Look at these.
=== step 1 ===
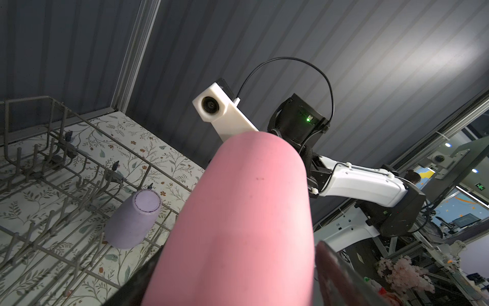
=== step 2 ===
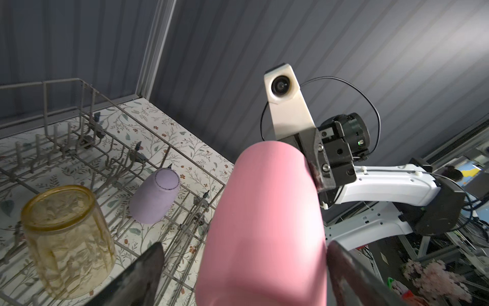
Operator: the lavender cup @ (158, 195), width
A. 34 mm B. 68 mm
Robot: B. 68 mm
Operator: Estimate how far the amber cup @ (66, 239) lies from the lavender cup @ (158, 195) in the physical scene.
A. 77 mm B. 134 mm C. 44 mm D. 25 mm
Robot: B. 134 mm
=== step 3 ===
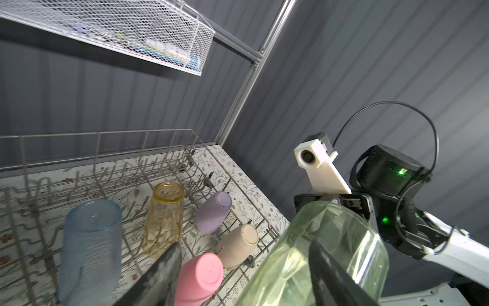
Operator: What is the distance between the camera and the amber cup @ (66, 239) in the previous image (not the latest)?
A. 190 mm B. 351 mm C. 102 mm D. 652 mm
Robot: A. 190 mm
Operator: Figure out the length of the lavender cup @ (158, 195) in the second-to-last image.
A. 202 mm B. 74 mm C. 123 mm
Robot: C. 123 mm
